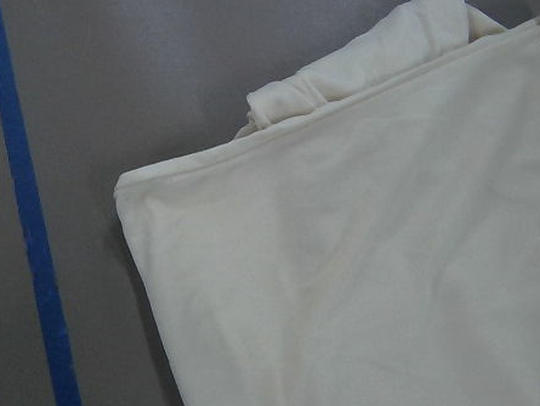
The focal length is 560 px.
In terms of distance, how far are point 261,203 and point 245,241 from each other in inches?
0.74

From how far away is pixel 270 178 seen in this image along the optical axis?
26.1cm

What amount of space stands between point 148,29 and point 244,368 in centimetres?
17.4

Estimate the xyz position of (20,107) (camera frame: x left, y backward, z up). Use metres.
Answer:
(0.121, -0.272, 0.046)

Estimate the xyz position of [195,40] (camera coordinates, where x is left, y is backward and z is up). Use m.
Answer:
(0.038, -0.289, 0.084)

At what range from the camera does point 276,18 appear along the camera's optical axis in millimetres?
296

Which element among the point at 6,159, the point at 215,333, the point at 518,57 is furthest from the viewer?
the point at 518,57

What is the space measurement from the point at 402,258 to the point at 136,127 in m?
0.141

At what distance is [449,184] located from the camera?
0.271 meters

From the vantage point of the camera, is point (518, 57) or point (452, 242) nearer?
point (452, 242)

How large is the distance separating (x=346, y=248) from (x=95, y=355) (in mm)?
120

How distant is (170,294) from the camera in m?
0.246

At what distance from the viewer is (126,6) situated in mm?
291

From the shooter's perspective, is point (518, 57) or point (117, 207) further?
point (518, 57)

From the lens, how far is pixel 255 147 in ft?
0.850

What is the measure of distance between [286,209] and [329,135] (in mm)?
40

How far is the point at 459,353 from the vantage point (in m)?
0.255

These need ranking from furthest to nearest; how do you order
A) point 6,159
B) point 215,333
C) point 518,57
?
point 518,57, point 6,159, point 215,333

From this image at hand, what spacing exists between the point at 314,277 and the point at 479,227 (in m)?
0.084

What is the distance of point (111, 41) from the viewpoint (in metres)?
0.285

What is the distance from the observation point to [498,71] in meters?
0.286

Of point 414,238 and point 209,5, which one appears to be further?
point 209,5

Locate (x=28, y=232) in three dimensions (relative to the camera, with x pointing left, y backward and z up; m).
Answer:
(0.110, -0.258, -0.013)
